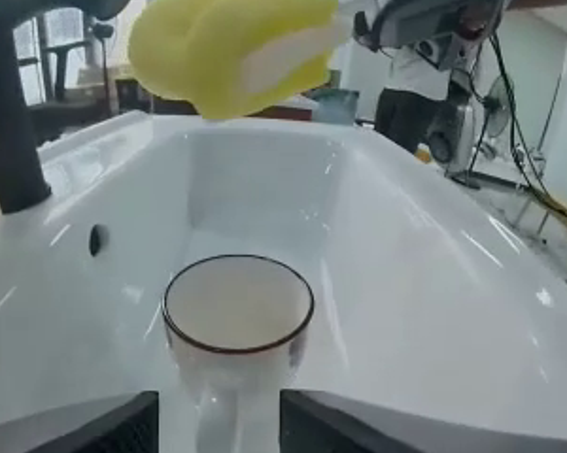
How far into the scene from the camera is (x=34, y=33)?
2.639 meters

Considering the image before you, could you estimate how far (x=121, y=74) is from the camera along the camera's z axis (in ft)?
9.473

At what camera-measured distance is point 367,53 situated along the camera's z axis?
311.4cm

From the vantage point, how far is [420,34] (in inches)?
8.29

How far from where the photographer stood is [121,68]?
2902 mm

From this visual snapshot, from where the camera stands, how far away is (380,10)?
0.192m

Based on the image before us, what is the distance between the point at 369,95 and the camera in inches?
125.28

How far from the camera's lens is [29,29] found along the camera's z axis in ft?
8.502
